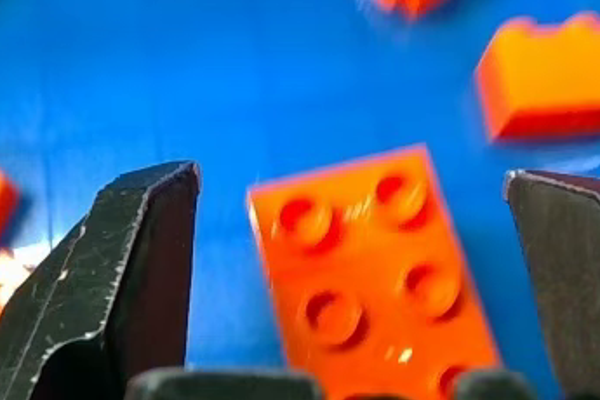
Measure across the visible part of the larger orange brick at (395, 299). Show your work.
Actual size ≈ 2.8 cm
Endpoints: (282, 337), (468, 275)
Size in pixels = √((468 - 282)² + (337 - 275)²) = 196 px
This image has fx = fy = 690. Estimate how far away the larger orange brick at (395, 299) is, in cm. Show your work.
Distance from the camera = focal length × actual size / size in pixels = 690 × 2.8 / 196 = 9.9 cm
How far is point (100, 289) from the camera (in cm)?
6.6
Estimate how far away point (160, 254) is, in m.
0.09
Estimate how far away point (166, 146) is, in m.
0.14
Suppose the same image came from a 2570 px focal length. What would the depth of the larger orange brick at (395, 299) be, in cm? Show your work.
Distance from the camera = focal length × actual size / size in pixels = 2570 × 2.8 / 196 = 36.7 cm
